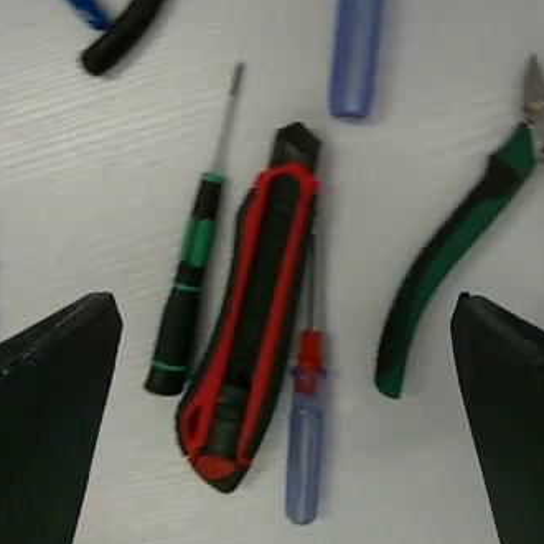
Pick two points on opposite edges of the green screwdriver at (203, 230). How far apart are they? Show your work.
Real span ≈ 14.2 cm
Endpoints: (162, 394), (243, 71)
Span in pixels = sqrt((243 - 162)^2 + (394 - 71)^2) = 333 px
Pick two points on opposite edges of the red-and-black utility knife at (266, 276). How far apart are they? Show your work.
Real span ≈ 15.3 cm
Endpoints: (204, 479), (311, 134)
Span in pixels = sqrt((311 - 204)^2 + (479 - 134)^2) = 361 px
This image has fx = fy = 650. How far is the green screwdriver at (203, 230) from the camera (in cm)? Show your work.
Depth = focal length * real span / span in pixels = 650 * 14.2 / 333 = 27.7 cm
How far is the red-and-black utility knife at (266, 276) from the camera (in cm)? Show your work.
Depth = focal length * real span / span in pixels = 650 * 15.3 / 361 = 27.5 cm
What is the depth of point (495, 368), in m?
0.116
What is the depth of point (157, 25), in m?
0.281
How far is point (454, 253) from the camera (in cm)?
25.7
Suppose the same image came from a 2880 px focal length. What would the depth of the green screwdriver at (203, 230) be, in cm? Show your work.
Depth = focal length * real span / span in pixels = 2880 * 14.2 / 333 = 122.8 cm
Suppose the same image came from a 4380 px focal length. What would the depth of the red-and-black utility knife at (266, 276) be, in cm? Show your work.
Depth = focal length * real span / span in pixels = 4380 * 15.3 / 361 = 185.6 cm
